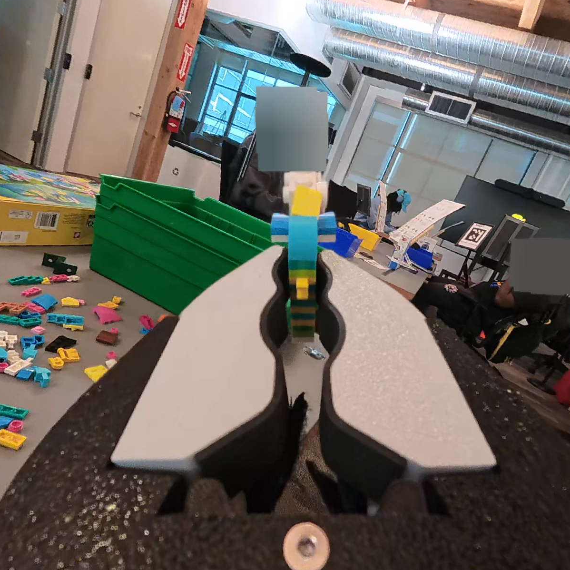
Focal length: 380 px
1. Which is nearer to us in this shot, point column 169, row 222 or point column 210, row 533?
Point column 210, row 533
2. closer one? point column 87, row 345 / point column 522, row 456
Point column 522, row 456
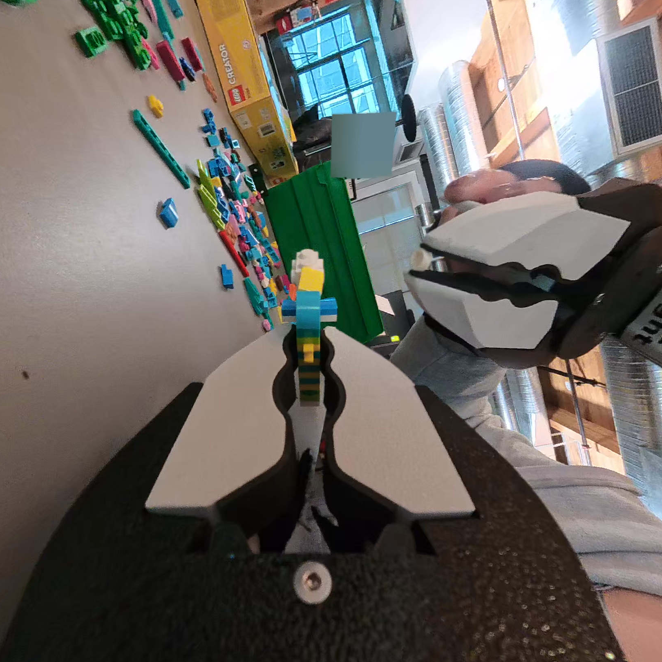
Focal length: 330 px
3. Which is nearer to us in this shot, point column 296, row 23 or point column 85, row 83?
Point column 85, row 83
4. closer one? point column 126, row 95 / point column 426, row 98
Point column 126, row 95
